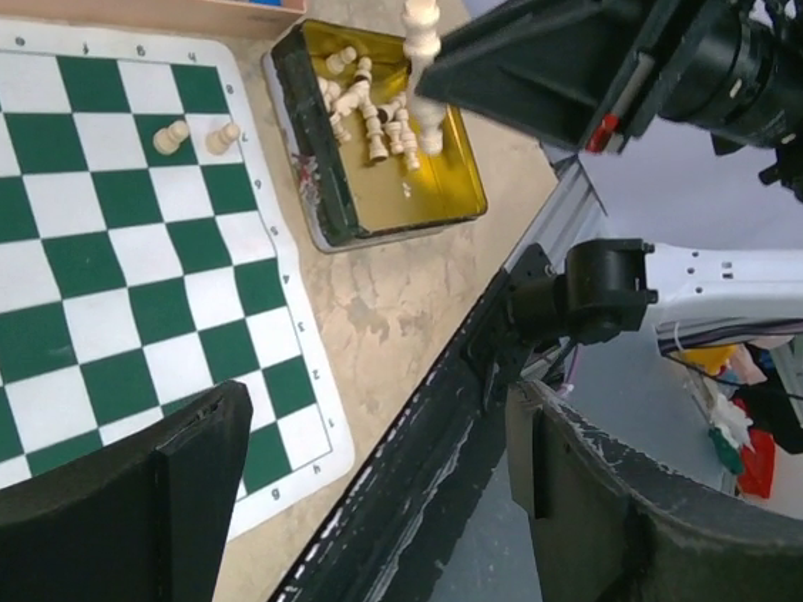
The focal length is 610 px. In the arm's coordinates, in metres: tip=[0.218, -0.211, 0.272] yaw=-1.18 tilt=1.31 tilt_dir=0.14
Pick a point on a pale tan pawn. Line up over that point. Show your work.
Pale tan pawn: at (171, 135)
Spot straight below the gripper: (60, 467)
Error right in the image ~ 0.017 m
Error up in the image ~ 0.205 m
Image right, in the arm's axes = (cos(yaw), sin(yaw)) = (cos(-1.18), sin(-1.18)) = (0.381, -0.925)
Image up, in the arm's axes = (-sin(yaw), cos(yaw)) = (0.925, 0.381)
Move = error right * image right + error up * image up = 0.017 * (0.381, -0.925) + 0.205 * (0.925, 0.381) = (0.196, 0.062) m
Goal = tip + move = (0.218, -0.211) + (0.196, 0.062) = (0.414, -0.149) m
Distance to move = sqrt(0.196**2 + 0.062**2) = 0.206 m
Lined up already (within 0.02 m)? 0.206 >= 0.02, so no
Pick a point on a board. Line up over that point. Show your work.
Board: at (54, 281)
Spot straight below the gripper: (60, 467)
Error right in the image ~ -0.024 m
Error up in the image ~ 0.099 m
Image right, in the arm's axes = (cos(yaw), sin(yaw)) = (cos(-1.18), sin(-1.18)) = (0.381, -0.925)
Image up, in the arm's axes = (-sin(yaw), cos(yaw)) = (0.925, 0.381)
Move = error right * image right + error up * image up = -0.024 * (0.381, -0.925) + 0.099 * (0.925, 0.381) = (0.082, 0.060) m
Goal = tip + move = (0.218, -0.211) + (0.082, 0.060) = (0.300, -0.151) m
Distance to move = sqrt(0.082**2 + 0.060**2) = 0.102 m
Lined up already (within 0.02 m)? 0.102 >= 0.02, so no
